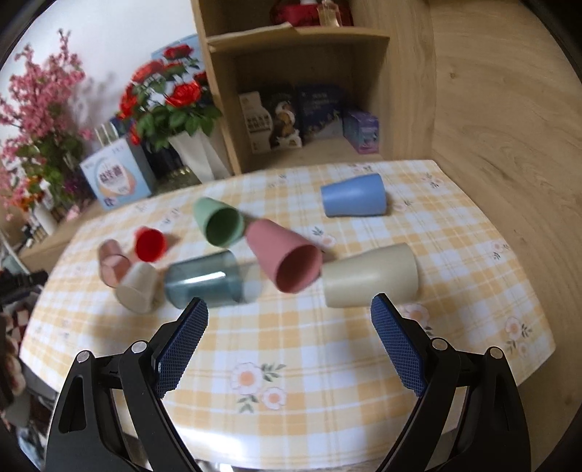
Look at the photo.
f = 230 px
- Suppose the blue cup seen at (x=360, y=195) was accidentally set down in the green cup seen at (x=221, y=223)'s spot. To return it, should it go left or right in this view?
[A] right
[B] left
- A
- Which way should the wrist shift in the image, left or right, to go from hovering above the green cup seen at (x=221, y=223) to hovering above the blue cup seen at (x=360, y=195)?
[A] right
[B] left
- A
